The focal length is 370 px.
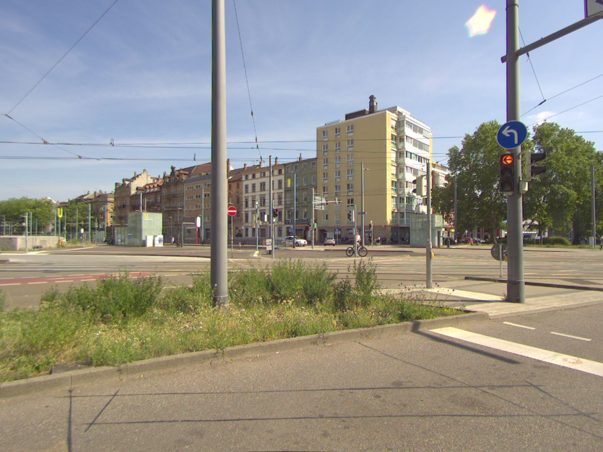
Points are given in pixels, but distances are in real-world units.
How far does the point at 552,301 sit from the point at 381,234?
57.8 m

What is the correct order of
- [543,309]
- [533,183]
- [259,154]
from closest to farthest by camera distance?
[543,309], [259,154], [533,183]

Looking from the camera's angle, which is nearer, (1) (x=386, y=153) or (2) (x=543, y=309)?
(2) (x=543, y=309)

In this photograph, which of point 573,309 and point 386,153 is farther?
point 386,153

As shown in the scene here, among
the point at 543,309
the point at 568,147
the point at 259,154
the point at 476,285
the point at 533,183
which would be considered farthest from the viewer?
the point at 533,183

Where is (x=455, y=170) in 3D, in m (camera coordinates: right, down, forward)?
(26.67, -9.27, 65.62)

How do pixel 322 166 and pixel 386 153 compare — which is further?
pixel 322 166

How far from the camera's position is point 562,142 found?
64.7m

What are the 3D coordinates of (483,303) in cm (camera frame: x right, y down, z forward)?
(370, 152, 768)

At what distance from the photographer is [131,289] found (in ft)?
20.3

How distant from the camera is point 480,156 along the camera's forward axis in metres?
63.1

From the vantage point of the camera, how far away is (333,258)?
2117 centimetres

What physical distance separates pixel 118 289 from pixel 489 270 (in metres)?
13.7

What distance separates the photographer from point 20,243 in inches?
1385

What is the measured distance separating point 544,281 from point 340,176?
61.7m

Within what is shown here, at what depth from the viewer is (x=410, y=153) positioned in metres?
71.2

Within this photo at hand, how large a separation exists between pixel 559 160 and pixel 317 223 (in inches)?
1622

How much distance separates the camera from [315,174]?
7606cm

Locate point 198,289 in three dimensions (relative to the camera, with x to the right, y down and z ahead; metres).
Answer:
(-2.16, 1.28, 7.65)

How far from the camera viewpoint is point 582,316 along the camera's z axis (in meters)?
6.79

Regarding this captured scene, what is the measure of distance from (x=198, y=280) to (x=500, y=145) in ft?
23.8

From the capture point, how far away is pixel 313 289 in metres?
7.15

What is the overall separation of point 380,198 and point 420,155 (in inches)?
609
